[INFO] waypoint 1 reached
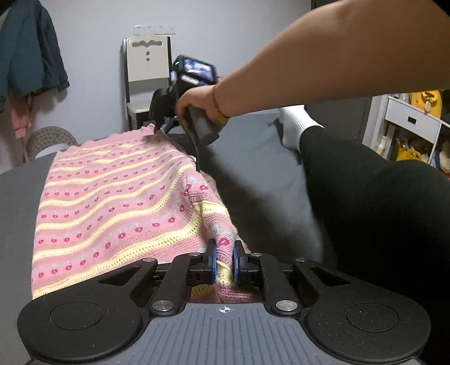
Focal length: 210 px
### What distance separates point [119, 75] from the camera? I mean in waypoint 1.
That's 121.6 cm.

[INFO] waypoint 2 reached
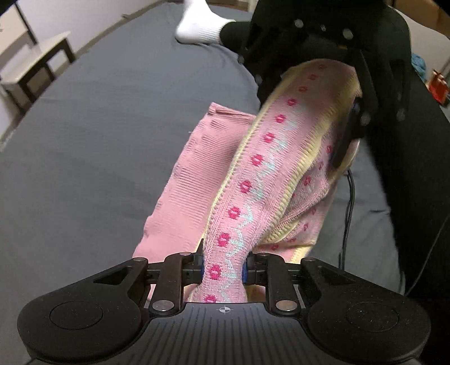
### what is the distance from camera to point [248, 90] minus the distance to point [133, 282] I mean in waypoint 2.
It's 24.5 cm deeper.

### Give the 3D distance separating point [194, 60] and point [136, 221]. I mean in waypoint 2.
Just about 32.4 cm.

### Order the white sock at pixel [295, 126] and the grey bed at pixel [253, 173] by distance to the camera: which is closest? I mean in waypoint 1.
The grey bed is in front.

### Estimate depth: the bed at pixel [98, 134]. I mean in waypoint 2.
Depth: 27.0 cm.

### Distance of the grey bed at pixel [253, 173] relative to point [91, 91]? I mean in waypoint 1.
148.6 cm

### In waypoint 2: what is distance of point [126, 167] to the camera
25.0 cm or so.

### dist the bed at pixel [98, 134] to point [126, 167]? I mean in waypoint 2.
8.9 cm or so.

